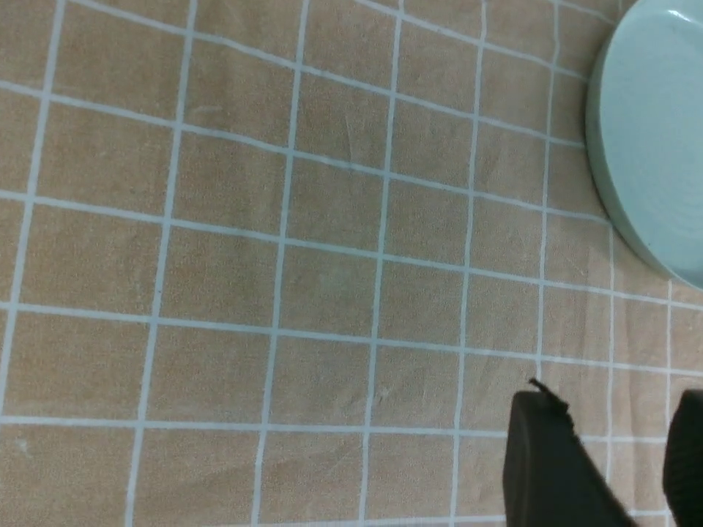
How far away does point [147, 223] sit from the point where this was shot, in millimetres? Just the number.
252

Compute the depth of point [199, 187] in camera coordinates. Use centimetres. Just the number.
26.3

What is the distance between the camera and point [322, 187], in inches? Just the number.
11.4

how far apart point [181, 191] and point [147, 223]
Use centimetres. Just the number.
1.9

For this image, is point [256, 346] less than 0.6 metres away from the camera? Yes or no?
yes

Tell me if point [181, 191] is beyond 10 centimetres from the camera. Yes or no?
yes

